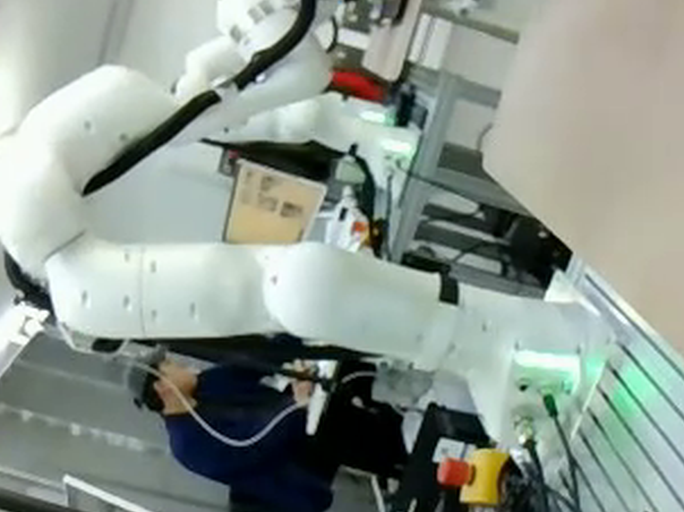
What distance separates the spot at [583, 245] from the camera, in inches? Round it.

~28 in

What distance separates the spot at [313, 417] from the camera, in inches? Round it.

~99 in

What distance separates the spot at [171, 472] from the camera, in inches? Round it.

~167 in

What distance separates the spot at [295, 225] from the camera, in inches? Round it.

~131 in

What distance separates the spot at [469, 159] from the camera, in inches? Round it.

~108 in

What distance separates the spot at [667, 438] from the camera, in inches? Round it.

~29 in

